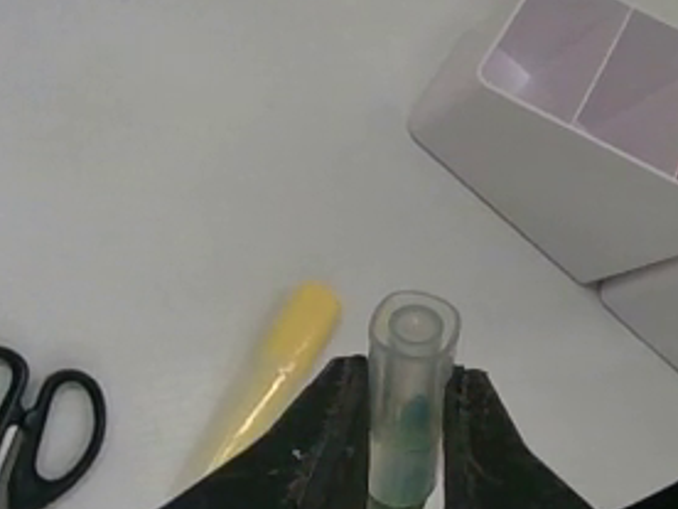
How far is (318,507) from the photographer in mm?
90

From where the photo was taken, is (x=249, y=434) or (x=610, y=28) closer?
(x=249, y=434)

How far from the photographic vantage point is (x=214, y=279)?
0.443 meters

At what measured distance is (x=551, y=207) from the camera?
496 millimetres

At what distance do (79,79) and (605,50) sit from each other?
253 millimetres

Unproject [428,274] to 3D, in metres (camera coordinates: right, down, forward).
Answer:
(0.047, 0.010, 0.496)

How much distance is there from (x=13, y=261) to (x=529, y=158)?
242mm

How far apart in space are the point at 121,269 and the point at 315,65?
0.493ft

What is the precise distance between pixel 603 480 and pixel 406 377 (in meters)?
0.407

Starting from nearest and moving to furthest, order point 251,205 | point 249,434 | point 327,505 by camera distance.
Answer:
point 327,505 < point 249,434 < point 251,205

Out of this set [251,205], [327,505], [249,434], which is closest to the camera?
[327,505]

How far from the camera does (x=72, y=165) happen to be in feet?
1.405

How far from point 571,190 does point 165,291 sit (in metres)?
0.203

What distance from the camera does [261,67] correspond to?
484 millimetres

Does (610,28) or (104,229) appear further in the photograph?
(610,28)

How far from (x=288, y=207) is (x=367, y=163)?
0.053 metres

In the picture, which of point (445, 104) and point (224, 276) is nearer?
point (224, 276)

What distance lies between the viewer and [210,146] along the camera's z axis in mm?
460

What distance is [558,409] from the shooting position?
51.1cm

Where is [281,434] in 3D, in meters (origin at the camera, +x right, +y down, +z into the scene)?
(-0.006, 0.021, 0.113)

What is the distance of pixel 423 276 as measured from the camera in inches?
19.44

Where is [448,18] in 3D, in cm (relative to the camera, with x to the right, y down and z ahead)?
(6.3, -13.4, 54.8)

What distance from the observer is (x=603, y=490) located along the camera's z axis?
1.672ft
